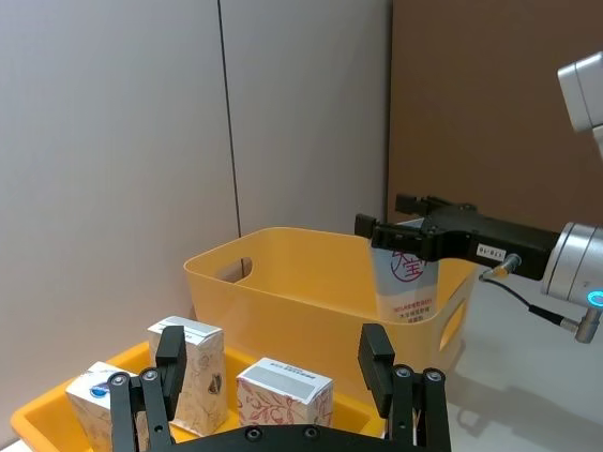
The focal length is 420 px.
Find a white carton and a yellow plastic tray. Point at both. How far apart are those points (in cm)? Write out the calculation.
White carton: at (201, 406), depth ≈ 37.6 cm
Yellow plastic tray: at (301, 305), depth ≈ 39.1 cm
Gap in the image plane ≈ 12.6 cm
Depth gap = 39.1 − 37.6 = 1.5 cm
Distance = √(gap in the image plane² + depth gap²) = √(12.6² + 1.5²) = 12.7 cm
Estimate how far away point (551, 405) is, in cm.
40.9
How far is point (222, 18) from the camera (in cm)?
50.7
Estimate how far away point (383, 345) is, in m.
0.169
